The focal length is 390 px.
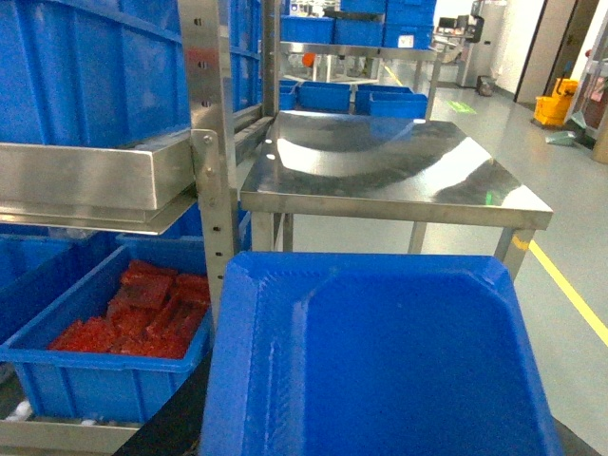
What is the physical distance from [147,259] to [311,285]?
1.174 m

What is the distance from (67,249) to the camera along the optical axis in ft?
3.574

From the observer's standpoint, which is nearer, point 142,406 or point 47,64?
point 47,64

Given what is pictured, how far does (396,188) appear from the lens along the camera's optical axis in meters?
0.742

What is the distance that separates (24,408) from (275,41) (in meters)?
1.057

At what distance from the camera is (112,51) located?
1.608 ft

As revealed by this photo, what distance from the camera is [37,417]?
0.749m

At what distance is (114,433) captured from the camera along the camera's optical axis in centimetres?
73.3

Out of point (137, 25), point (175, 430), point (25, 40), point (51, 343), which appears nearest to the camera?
point (175, 430)

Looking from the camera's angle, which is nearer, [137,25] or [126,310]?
[137,25]

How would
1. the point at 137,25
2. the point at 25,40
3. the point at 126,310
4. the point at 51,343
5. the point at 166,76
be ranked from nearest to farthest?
the point at 25,40 < the point at 137,25 < the point at 166,76 < the point at 51,343 < the point at 126,310

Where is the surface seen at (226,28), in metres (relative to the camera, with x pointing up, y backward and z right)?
(0.279, -0.506, -0.114)

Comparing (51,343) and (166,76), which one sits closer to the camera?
(166,76)

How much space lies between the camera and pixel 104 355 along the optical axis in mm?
696

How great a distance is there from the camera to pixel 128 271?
1095mm

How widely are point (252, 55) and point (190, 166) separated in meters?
0.653

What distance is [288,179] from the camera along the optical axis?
747 millimetres

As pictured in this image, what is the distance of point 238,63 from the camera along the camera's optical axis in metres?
0.975

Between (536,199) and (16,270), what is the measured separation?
4.571ft

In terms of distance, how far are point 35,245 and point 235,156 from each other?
824mm

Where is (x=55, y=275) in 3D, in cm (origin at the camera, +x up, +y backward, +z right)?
(-10.1, -101.6, -68.3)

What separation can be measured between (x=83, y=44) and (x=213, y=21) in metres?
0.152

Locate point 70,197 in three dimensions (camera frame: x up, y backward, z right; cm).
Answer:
(5.0, -46.2, -29.2)
